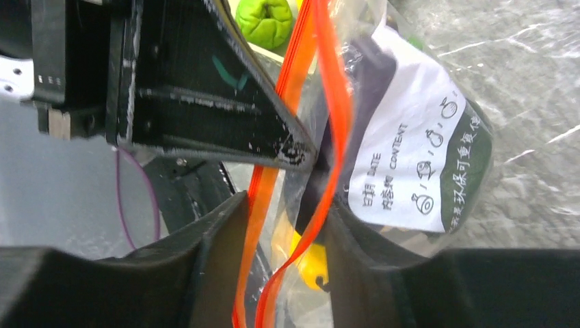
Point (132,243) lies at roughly 44.8 cm from the camera.
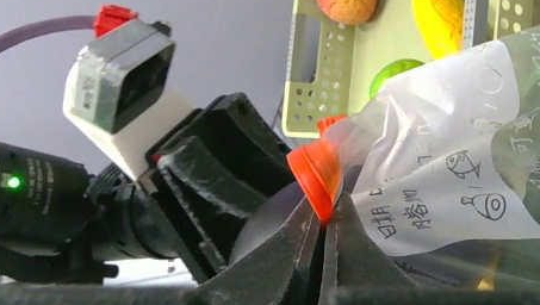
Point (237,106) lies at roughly 29.7 cm from the camera.
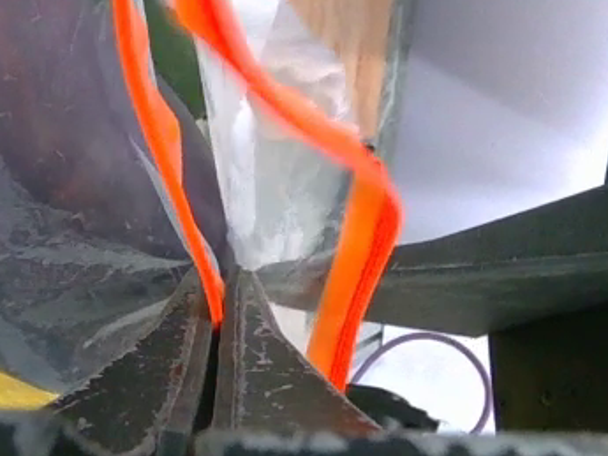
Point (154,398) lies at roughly 8.1 cm from the camera.
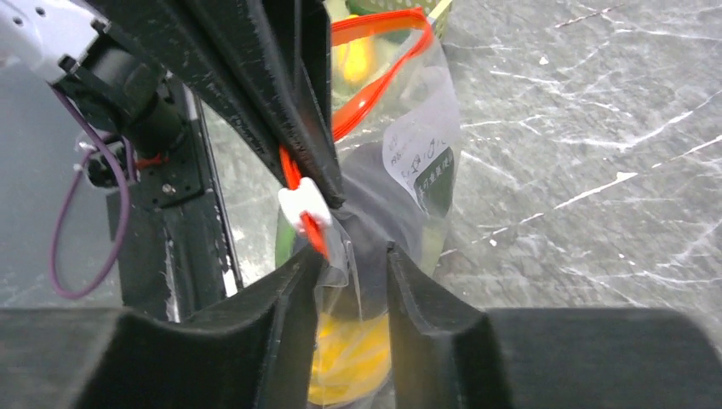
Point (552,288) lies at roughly 35.2 cm from the camera.
